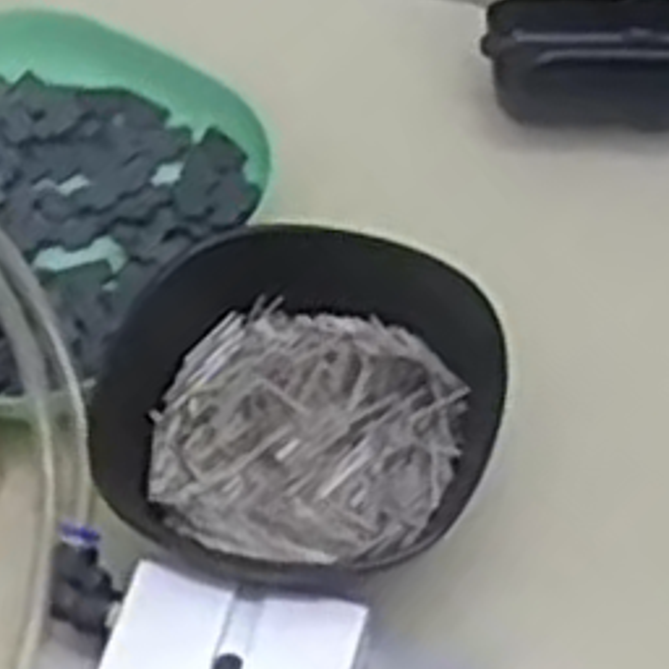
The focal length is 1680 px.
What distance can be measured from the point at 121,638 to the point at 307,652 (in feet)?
0.153

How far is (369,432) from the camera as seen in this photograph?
474mm

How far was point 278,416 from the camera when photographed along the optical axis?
48.1 cm

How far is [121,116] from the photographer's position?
1.866 feet

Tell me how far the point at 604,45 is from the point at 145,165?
16.2cm

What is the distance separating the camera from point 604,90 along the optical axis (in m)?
0.564

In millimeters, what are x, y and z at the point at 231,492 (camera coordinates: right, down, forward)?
(-28, 43, 468)

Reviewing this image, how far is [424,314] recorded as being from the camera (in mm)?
486

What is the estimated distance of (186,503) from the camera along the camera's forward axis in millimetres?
467

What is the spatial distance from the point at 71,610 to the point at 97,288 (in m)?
0.115

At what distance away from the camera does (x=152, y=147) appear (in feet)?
1.844

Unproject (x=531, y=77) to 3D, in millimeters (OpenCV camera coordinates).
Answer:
(67, -88, 566)

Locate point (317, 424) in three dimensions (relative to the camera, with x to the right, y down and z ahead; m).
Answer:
(-0.005, 0.025, 0.476)

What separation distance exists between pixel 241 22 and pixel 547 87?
120mm

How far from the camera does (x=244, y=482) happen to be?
0.470m

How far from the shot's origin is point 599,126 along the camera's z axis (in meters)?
0.561
